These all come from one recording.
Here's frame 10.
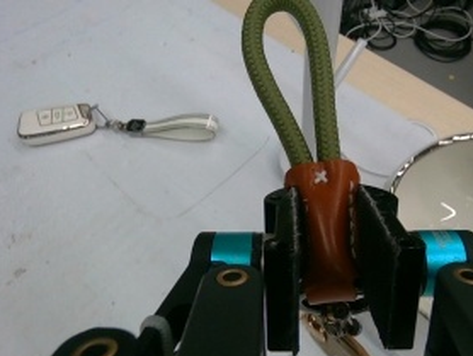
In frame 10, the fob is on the left.
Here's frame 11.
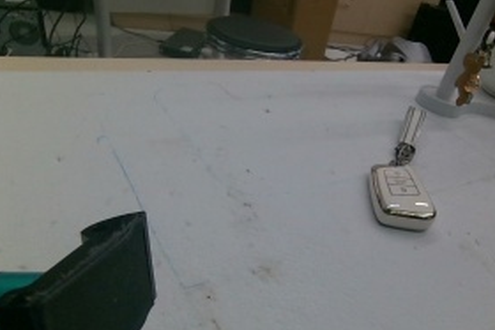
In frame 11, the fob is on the right.
